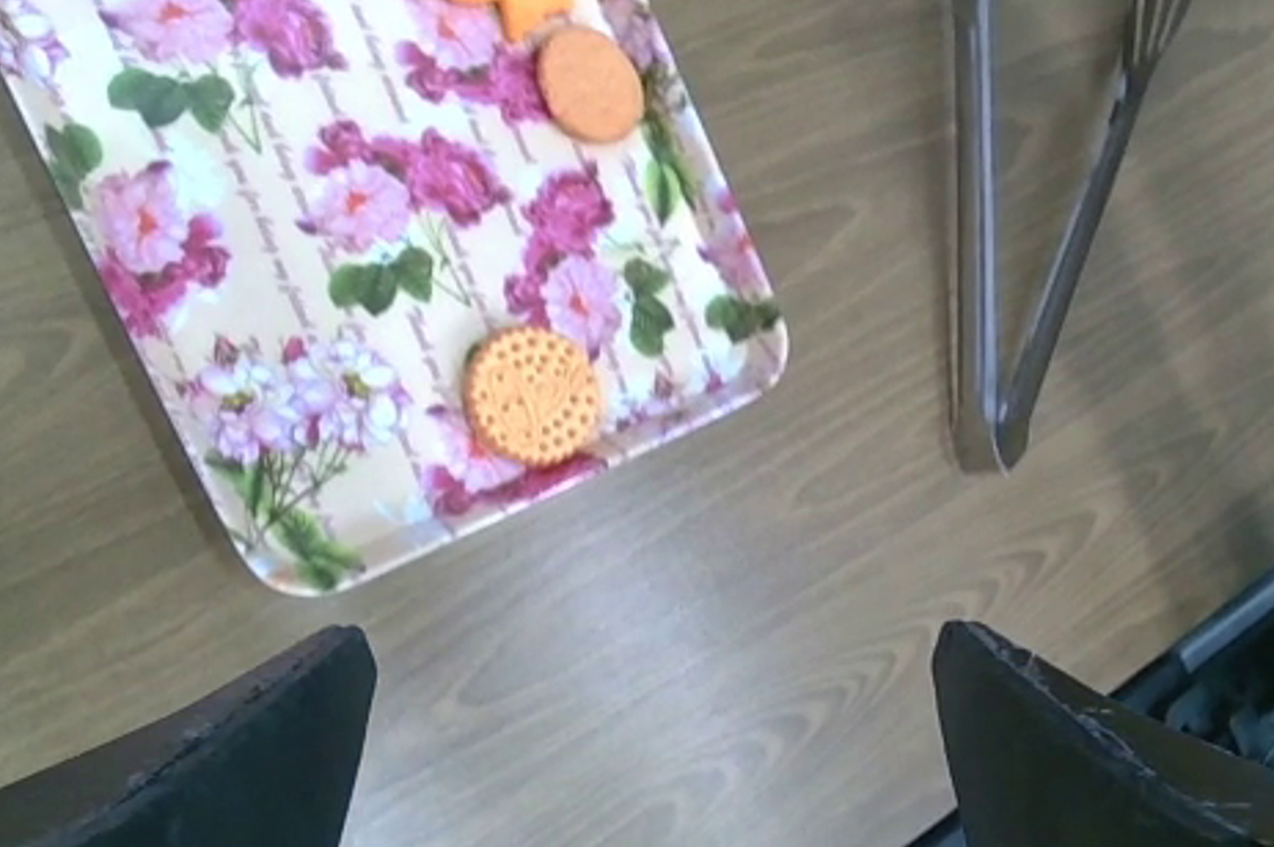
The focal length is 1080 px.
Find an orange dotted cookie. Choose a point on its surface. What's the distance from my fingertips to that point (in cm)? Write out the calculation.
Where the fingertips would meet: at (648, 650), depth ≈ 14.9 cm
Orange dotted cookie: at (532, 397), depth ≈ 37.2 cm
Forward = object depth - fingertip depth = 37.2 - 14.9 = 22.3 cm
Right of the fingertips ≈ -4.3 cm
Down from the fingertips ≈ -6.1 cm
Distance = √(forward² + right² + down²) = √(22.3² + (-4.3)² + (-6.1)²) = 23.5 cm
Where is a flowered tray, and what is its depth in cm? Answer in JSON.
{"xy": [312, 169], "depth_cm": 35.8}
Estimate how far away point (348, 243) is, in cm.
36.1
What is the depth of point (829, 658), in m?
0.430
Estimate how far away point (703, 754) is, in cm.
40.5
